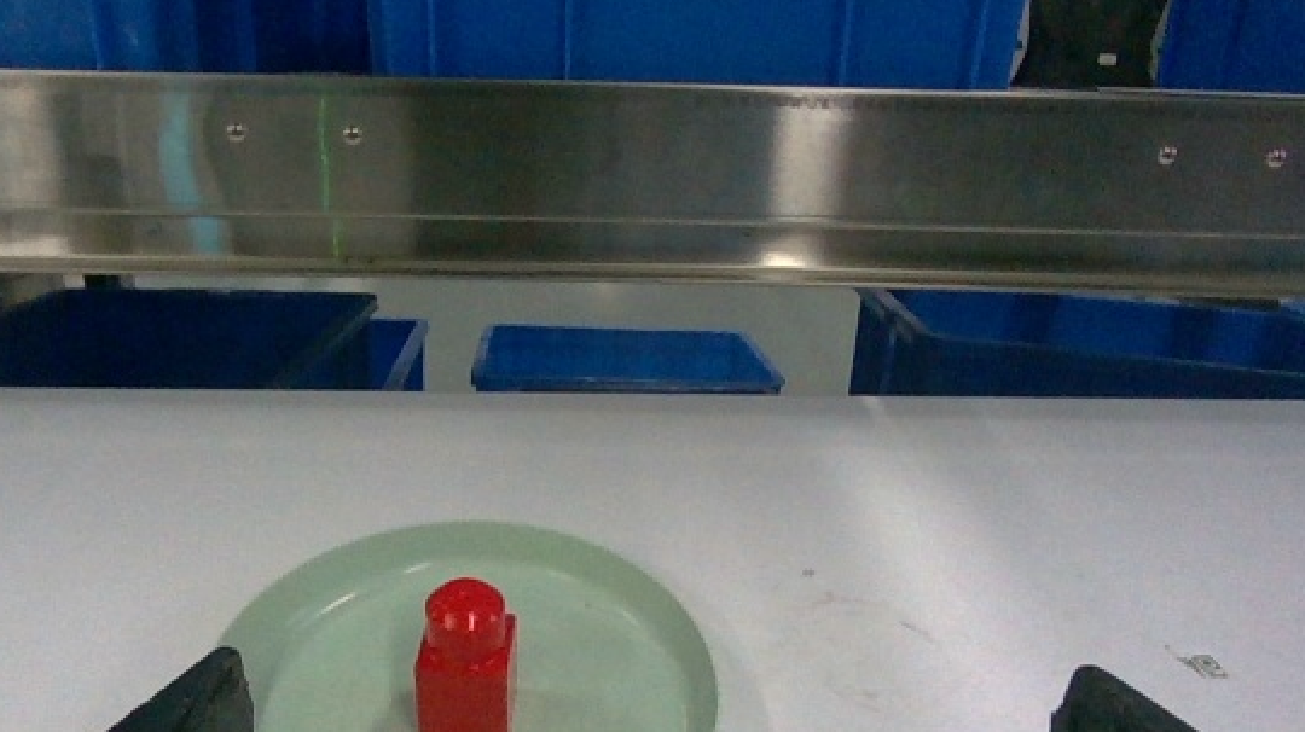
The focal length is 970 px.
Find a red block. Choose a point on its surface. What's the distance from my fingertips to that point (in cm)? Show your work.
Where the fingertips would meet: pixel (642, 690), depth ≈ 10.1 cm
Red block: pixel (462, 675), depth ≈ 31.5 cm
Ahead = object depth − fingertip depth = 31.5 − 10.1 = 21.4 cm
Right of the fingertips ≈ -3.9 cm
Down from the fingertips ≈ 4.3 cm
Straight-line distance = √(ahead² + right² + down²) = √(21.4² + (-3.9)² + 4.3²) = 22.2 cm
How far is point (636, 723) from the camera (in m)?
0.347
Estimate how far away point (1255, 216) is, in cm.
50.0
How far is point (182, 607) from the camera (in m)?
0.398
